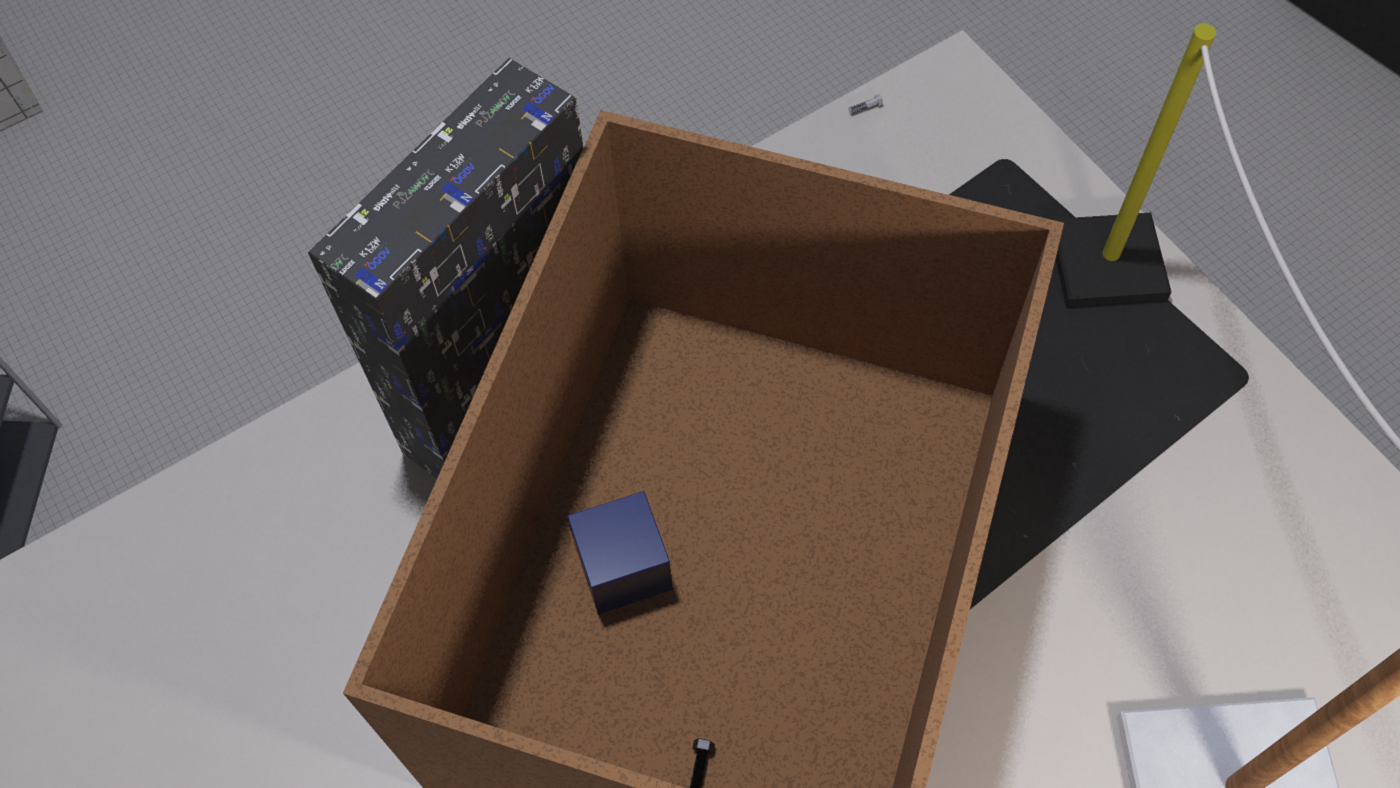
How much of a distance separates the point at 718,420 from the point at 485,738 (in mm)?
381

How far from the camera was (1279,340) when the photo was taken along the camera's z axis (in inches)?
78.40

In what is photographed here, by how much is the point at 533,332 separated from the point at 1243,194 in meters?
1.538

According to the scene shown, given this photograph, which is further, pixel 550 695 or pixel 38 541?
pixel 38 541

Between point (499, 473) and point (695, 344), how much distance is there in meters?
0.247

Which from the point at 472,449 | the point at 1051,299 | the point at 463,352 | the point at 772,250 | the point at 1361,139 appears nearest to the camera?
the point at 472,449

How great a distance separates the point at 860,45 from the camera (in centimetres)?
225.2

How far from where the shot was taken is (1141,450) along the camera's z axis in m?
1.046

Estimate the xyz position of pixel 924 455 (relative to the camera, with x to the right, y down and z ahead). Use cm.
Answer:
(16.3, 4.5, 104.4)

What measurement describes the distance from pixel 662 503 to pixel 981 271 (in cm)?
28.0

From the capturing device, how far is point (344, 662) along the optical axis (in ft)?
3.229

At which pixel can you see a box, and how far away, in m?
[450, 252], 0.845 m

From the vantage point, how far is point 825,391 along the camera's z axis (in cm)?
107.0

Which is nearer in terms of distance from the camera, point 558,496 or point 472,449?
point 472,449

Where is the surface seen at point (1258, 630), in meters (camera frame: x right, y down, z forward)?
(0.381, 0.162, 0.982)

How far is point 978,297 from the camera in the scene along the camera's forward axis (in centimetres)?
96.0

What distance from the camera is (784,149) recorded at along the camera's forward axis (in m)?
1.180

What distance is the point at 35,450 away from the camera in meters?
1.939
